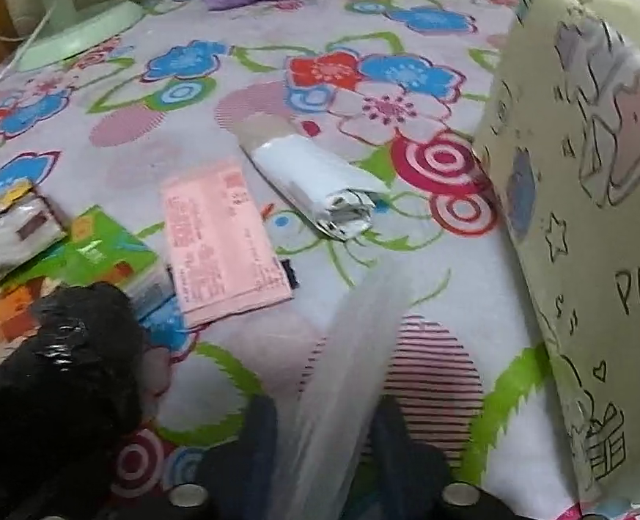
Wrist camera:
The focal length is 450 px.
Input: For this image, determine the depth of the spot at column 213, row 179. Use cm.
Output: 19.7cm.
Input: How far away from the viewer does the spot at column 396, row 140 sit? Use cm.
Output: 22.3cm.
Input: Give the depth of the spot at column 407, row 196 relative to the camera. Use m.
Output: 0.193m.
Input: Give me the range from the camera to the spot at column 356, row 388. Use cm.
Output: 11.9cm.
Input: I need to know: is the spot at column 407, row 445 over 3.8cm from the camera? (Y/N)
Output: Y.
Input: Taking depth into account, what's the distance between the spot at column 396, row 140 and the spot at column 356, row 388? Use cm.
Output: 14.5cm.
